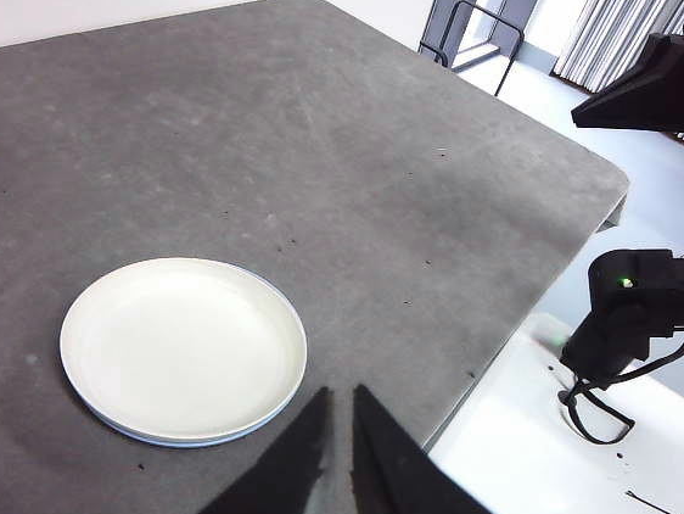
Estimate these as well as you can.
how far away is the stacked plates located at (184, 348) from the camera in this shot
about 50.3 centimetres
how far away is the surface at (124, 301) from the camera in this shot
about 52.2 centimetres
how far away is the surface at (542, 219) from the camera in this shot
about 80.8 centimetres
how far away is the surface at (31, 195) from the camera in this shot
about 60.1 centimetres
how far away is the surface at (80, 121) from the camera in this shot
about 71.5 centimetres
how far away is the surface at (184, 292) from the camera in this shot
about 54.7 centimetres
